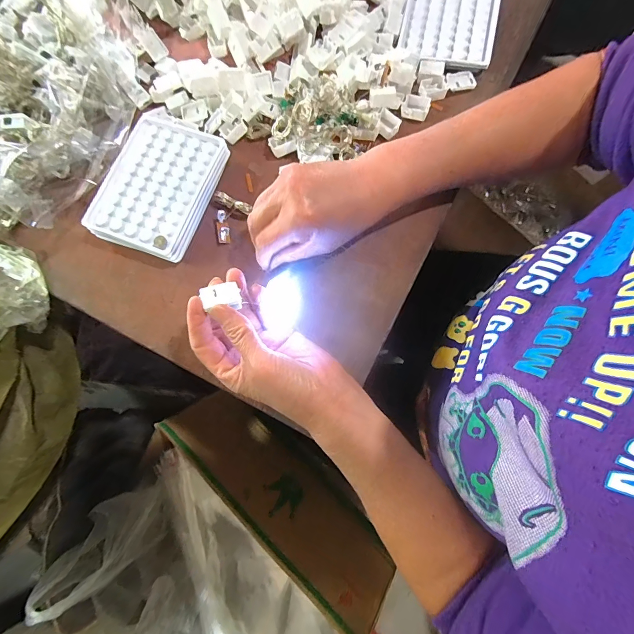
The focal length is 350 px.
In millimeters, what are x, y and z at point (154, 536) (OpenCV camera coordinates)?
(-243, 330, 507)

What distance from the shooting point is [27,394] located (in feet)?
1.23

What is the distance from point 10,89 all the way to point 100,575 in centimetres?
51.7

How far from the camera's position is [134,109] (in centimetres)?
40.9

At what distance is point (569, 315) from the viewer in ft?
0.69

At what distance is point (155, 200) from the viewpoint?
34.1 cm

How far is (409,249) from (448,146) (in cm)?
8.7

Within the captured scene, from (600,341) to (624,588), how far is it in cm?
11.6

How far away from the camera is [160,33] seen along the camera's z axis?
39.8 centimetres

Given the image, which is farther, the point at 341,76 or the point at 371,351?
the point at 341,76

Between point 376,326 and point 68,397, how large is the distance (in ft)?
1.32

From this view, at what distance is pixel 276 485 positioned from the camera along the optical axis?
534 millimetres

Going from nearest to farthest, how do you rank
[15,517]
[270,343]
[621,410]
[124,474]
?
[621,410]
[270,343]
[15,517]
[124,474]

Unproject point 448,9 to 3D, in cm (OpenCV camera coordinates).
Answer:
(14.0, -32.4, 38.8)

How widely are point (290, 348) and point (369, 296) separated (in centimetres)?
8.7

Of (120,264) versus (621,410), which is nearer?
(621,410)

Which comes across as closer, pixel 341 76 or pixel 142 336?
pixel 142 336

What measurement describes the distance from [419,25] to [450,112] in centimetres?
10.6

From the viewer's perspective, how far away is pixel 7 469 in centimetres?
39.3

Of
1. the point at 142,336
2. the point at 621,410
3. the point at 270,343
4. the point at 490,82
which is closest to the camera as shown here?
the point at 621,410

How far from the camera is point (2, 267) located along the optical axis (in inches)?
14.27

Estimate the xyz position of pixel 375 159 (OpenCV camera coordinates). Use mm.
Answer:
(46, -123, 282)

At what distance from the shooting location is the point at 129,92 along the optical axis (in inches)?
15.99
